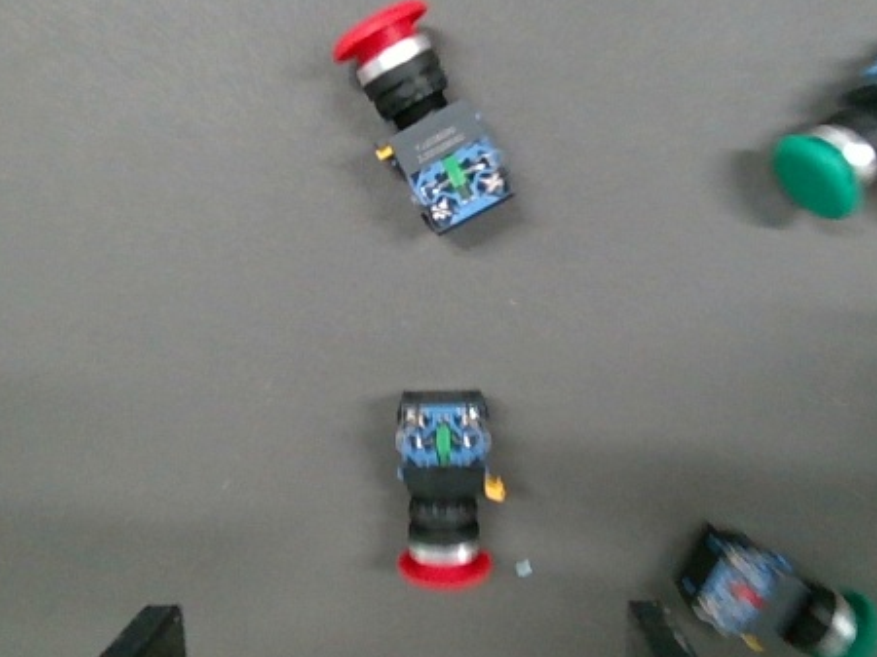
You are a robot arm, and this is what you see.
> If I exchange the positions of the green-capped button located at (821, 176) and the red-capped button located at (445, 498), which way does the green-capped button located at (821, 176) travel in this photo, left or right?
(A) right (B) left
(B)
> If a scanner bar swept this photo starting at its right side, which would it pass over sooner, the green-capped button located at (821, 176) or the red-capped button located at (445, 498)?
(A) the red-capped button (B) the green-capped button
(B)
